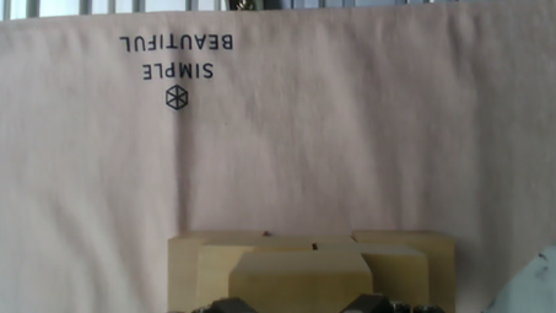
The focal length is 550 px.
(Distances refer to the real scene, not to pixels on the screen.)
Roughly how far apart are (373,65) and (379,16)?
38 millimetres

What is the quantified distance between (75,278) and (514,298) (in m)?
0.321

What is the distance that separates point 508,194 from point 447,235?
2.16 inches

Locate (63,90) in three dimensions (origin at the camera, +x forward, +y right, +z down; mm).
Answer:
(423, -159, -49)

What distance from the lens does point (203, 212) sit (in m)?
0.414

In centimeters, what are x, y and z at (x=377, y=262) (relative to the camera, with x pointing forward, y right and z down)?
(28.0, 5.1, 5.4)

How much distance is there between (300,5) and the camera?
422 millimetres

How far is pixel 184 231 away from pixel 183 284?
0.064 meters

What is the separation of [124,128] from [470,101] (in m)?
0.259

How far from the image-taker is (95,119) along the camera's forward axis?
42.2cm

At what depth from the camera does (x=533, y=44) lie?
1.338ft

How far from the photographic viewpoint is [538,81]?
40.6 cm

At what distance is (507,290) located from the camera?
400mm

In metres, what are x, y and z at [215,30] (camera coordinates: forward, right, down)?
(0.417, -0.047, -0.094)

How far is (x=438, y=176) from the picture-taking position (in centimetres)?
40.6

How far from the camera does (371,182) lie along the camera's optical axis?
1.340 ft

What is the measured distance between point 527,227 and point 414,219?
8.4 cm

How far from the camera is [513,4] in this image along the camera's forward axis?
0.411 metres
